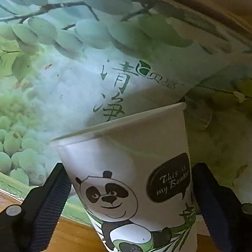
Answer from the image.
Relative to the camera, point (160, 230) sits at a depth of 88 millimeters.
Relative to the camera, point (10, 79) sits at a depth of 142 millimeters.
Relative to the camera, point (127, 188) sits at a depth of 84 millimeters.
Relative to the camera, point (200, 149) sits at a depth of 158 millimeters.
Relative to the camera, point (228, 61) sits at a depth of 87 millimeters.
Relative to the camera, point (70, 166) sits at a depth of 92 millimeters.
